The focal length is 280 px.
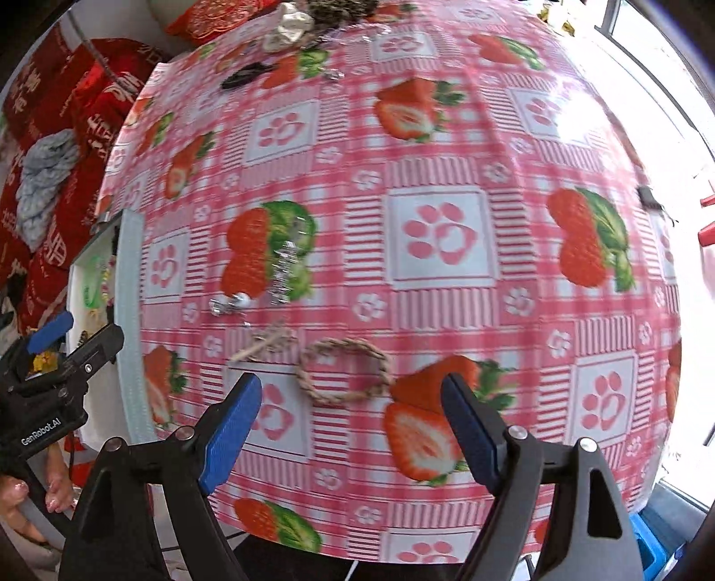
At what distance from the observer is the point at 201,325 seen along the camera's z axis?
210mm

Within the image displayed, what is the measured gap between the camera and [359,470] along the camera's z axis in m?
0.16

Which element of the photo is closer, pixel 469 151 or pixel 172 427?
pixel 469 151

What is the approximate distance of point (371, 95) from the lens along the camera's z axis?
0.20 meters

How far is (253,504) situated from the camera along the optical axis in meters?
0.18

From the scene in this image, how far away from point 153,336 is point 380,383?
8.96 inches

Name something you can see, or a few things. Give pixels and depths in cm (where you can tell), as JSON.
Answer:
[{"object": "braided rope bracelet", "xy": [344, 371]}, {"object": "pale scrunchie", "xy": [291, 24]}, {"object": "pink strawberry tablecloth", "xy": [442, 233], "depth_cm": 16.9}]

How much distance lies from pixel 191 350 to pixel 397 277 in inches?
7.18

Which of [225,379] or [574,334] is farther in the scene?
[225,379]

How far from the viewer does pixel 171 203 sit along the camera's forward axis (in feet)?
0.80

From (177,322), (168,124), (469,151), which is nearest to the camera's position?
(469,151)

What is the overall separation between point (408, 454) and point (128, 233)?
347 millimetres

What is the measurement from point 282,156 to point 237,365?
180 mm

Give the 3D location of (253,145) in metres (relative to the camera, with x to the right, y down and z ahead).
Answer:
(-0.094, -0.154, 0.223)

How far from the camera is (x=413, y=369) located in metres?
0.16

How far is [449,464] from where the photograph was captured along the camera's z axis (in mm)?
149

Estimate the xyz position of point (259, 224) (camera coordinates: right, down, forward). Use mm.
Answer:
(-73, -65, 207)

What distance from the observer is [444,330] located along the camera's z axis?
0.530 ft
